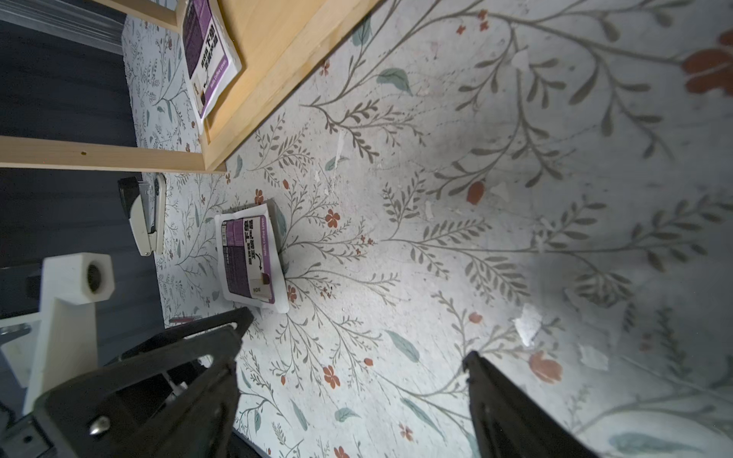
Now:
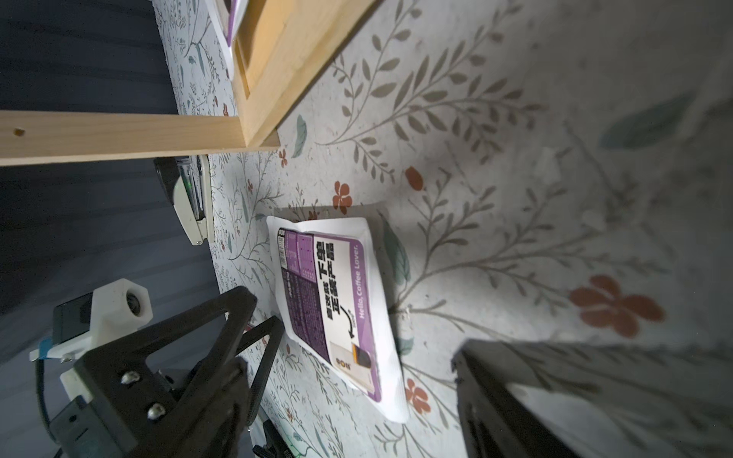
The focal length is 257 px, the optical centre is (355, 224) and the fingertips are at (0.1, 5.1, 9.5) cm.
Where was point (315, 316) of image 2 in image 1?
[242, 268]
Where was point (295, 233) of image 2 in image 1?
[233, 220]
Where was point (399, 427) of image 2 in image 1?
[285, 318]
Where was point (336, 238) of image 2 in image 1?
[254, 216]
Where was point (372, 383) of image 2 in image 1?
[270, 292]
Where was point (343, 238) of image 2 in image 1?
[257, 215]
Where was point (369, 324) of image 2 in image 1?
[268, 258]
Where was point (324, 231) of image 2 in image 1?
[248, 215]
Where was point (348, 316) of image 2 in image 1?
[259, 257]
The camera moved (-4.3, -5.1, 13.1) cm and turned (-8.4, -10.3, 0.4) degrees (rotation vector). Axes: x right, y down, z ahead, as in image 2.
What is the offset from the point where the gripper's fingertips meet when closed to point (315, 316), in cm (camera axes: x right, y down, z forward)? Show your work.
In image 1: (242, 268)
Lens distortion: small
Without the rotation = (242, 268) rotated by (8.4, 10.3, -0.4) degrees = (295, 229)
Parallax in y = 229 - 316 = -87 px
Pixels from centre = 229 - 224 = 5 px
Depth = (focal length × move down - pixels from centre × move ahead) / parallax = (257 × (-5.1) - 5 × 13.1) / (-87) = (-1310.7 - 65.5) / (-87) = -1376.2 / (-87) = 15.8 cm
Right of the camera ≈ -2.5 cm
Down from the camera ≈ 5.3 cm
Offset = (right, down, depth) - fingertips = (-2.5, 5.3, 15.8) - (0.1, 5.1, 9.5) = (-2.6, 0.2, 6.3) cm
Between the fingers? no
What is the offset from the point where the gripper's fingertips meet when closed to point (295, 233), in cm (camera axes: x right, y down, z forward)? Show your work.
In image 1: (233, 220)
Lens distortion: small
Without the rotation = (233, 220) rotated by (8.4, 10.3, -0.4) degrees = (284, 184)
Parallax in y = 184 - 233 = -49 px
Pixels from centre = 184 - 224 = -40 px
Depth = (focal length × move down - pixels from centre × move ahead) / parallax = (257 × (-5.1) - (-40) × 13.1) / (-49) = (-1310.7 - (-524)) / (-49) = -786.7 / (-49) = 16.1 cm
Right of the camera = (x - centre x) × depth / focal length = (295 - 355) × 16.1 / 257 = -3.8 cm
Down from the camera = (y - centre y) × depth / focal length = (233 - 224) × 16.1 / 257 = 0.6 cm
Offset = (right, down, depth) - fingertips = (-3.8, 0.6, 16.1) - (0.1, 5.1, 9.5) = (-3.9, -4.5, 6.6) cm
Between the fingers? no
